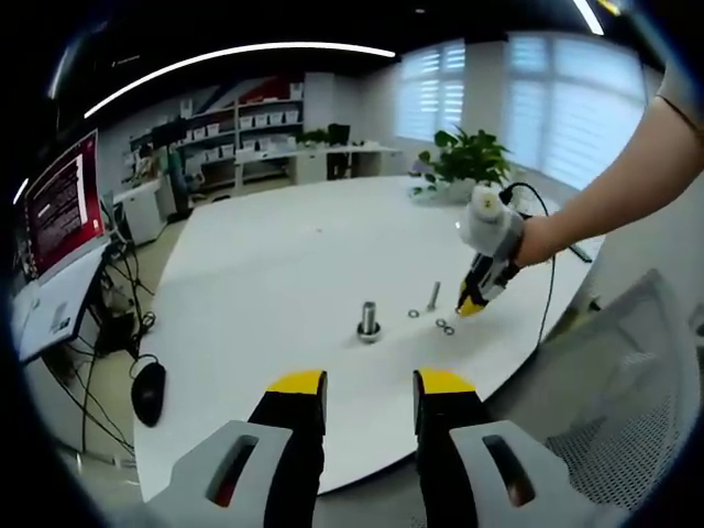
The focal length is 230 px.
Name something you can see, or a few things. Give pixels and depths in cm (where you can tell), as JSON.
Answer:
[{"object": "potted plant", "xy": [465, 163], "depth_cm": 82.8}, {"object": "red screen", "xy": [62, 202]}]

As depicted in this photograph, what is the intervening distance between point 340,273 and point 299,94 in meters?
5.060

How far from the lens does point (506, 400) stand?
25.1 cm

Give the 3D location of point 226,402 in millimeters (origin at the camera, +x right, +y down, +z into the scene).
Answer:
(-191, 180, 235)

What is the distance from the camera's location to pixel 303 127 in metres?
4.111

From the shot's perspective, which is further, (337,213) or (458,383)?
(337,213)

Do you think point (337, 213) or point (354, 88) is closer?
point (337, 213)

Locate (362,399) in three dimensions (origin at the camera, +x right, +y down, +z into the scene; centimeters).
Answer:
(-0.6, 16.8, 26.6)

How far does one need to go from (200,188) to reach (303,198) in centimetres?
393.5

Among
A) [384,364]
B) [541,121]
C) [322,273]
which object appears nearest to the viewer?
[384,364]

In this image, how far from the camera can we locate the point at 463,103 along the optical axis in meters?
2.294

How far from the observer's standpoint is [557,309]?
40.1 cm

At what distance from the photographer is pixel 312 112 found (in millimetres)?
4024

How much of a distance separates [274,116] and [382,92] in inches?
86.93

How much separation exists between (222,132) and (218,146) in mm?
311

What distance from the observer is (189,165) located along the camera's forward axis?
3183 millimetres

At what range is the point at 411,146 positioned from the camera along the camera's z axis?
11.108 feet

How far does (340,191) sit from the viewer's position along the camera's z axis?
39.68 inches
